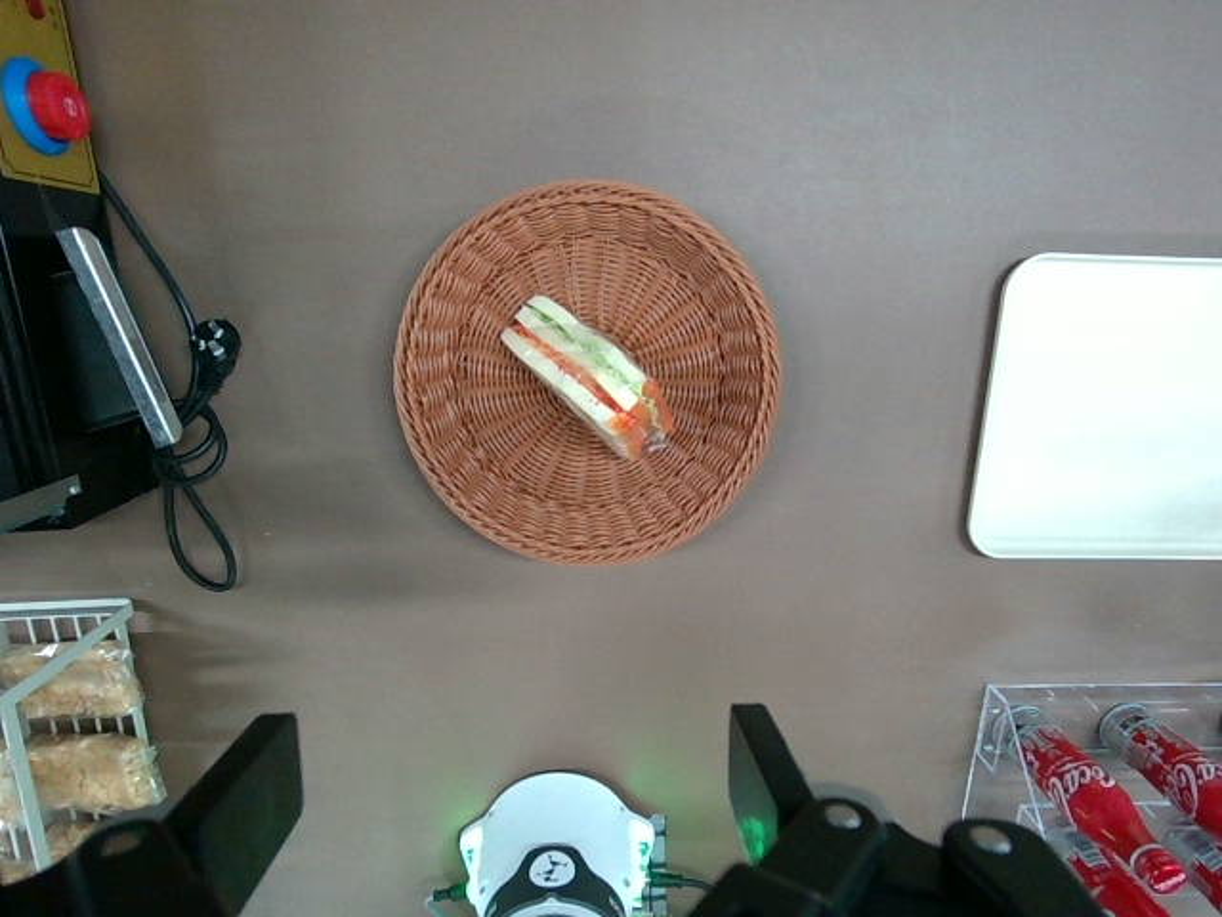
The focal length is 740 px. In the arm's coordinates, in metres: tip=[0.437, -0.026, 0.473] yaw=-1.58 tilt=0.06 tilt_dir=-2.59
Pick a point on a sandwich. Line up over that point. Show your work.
Sandwich: pixel (589, 375)
Going straight down, the gripper lands at: (581, 415)
Error right in the image ≈ 0.007 m
Error up in the image ≈ 0.039 m
Image right, in the arm's axes = (cos(yaw), sin(yaw)) = (cos(-1.58), sin(-1.58)) = (-0.009, -1.000)
Image up, in the arm's axes = (-sin(yaw), cos(yaw)) = (1.000, -0.009)
Move = error right * image right + error up * image up = 0.007 * (-0.009, -1.000) + 0.039 * (1.000, -0.009) = (0.039, -0.007) m
Target = tip + move = (0.437, -0.026) + (0.039, -0.007) = (0.476, -0.033) m
Distance to move = sqrt(0.039^2 + (-0.007)^2) = 0.040 m
Lined up already (within 0.02 m)? 0.040 >= 0.02, so no
